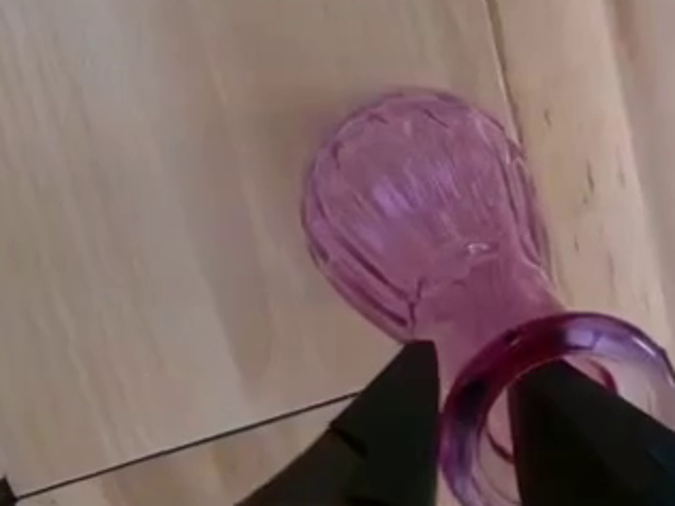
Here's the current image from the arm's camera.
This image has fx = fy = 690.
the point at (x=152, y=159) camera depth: 22.4 centimeters
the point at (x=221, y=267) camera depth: 23.4 centimeters
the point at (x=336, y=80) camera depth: 22.0 centimeters
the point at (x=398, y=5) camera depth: 21.5 centimeters
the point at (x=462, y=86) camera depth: 22.3 centimeters
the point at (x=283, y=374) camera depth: 24.6 centimeters
